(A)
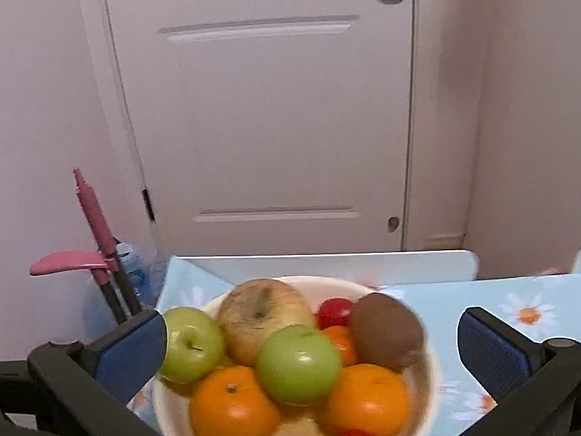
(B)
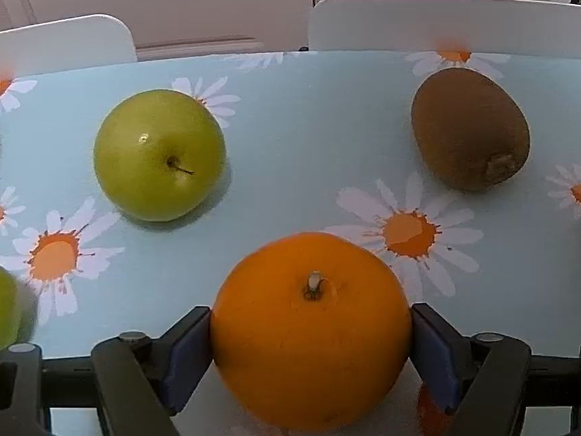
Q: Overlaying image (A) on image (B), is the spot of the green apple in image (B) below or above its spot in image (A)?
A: Above.
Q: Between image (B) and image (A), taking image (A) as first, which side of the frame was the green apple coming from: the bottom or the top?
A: The bottom.
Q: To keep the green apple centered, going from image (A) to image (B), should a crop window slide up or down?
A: Up.
